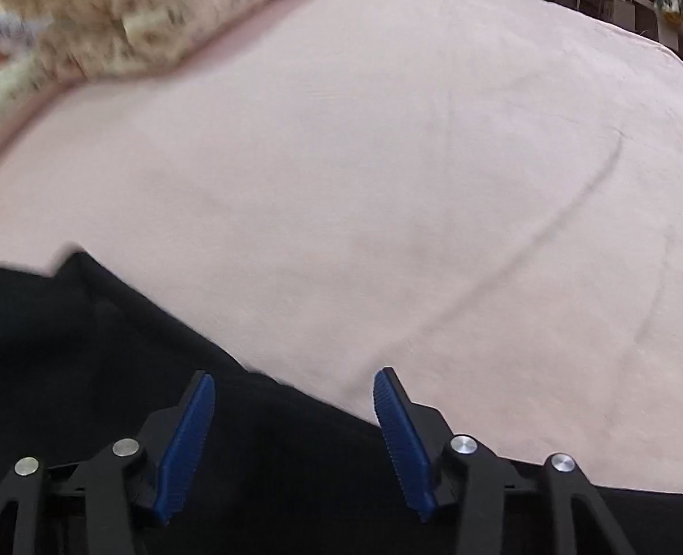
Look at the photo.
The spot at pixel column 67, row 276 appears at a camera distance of 8.1 in.
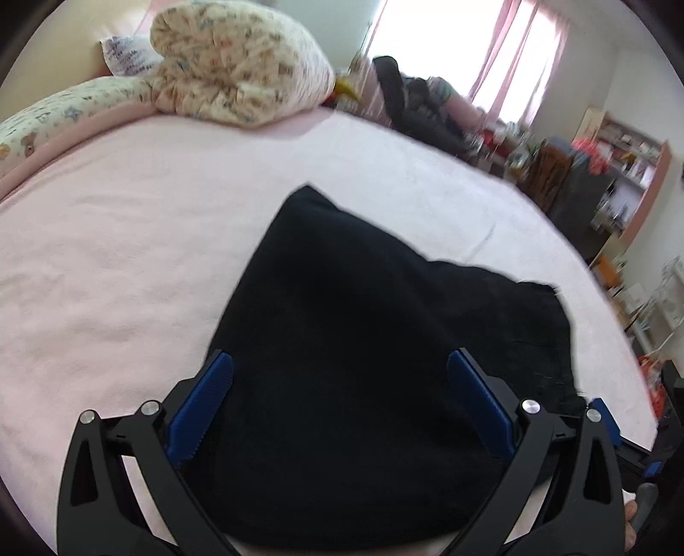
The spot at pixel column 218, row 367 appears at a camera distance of 3.8 in.
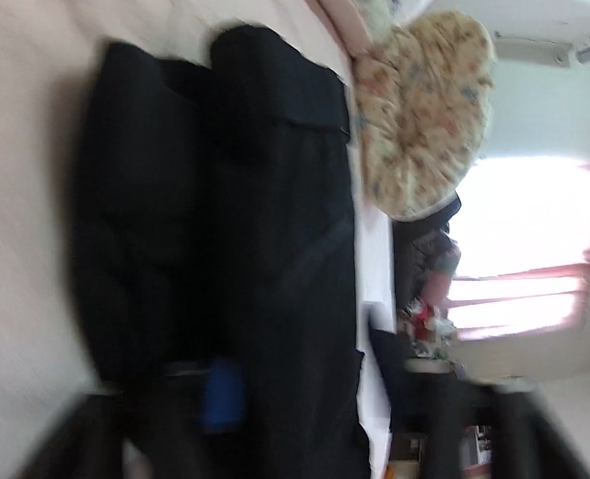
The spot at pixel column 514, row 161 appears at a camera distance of 74.4 in.
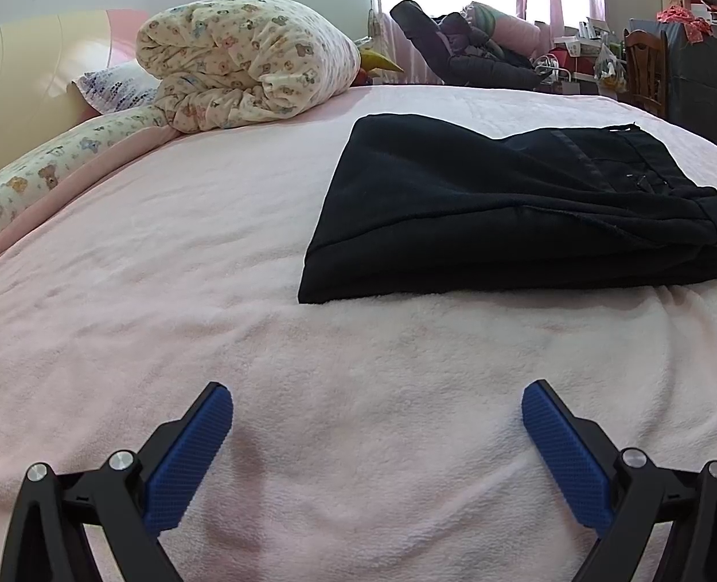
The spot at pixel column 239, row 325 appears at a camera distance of 6.0 in.
